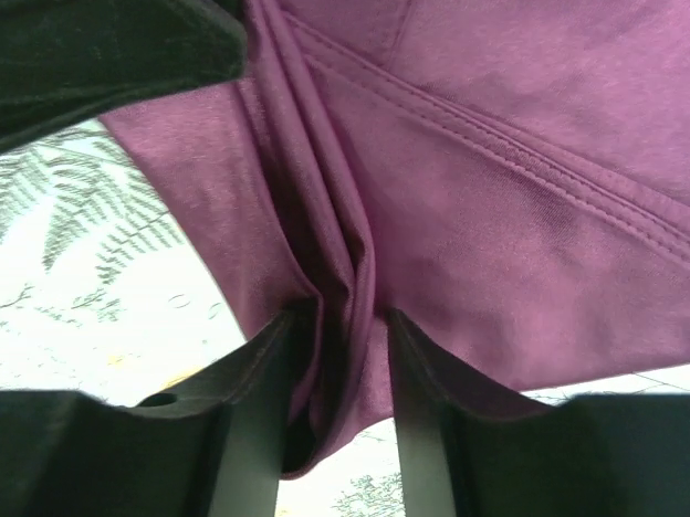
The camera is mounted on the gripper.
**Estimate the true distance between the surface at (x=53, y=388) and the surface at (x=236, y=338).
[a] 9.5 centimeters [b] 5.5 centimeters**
a

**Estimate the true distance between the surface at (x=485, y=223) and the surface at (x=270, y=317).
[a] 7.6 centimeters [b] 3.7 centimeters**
a

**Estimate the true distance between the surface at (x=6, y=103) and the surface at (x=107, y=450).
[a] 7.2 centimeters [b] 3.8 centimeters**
a

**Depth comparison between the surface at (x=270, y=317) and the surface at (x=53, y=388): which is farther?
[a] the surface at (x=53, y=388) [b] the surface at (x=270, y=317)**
a

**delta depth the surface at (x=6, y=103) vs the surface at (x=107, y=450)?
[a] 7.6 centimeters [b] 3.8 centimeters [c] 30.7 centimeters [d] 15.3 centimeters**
b

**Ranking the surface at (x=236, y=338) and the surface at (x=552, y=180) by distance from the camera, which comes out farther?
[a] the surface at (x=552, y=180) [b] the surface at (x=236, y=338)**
b

